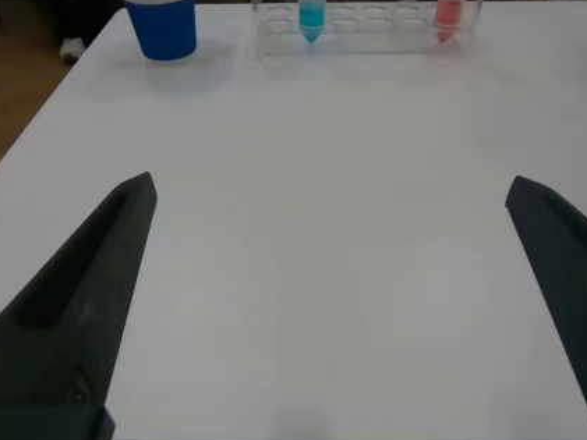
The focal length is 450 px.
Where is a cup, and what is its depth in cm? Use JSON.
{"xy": [159, 13], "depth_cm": 43.5}
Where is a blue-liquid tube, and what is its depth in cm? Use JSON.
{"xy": [308, 16], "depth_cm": 46.9}
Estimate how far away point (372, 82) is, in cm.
45.4
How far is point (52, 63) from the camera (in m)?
2.060
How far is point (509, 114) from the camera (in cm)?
41.0
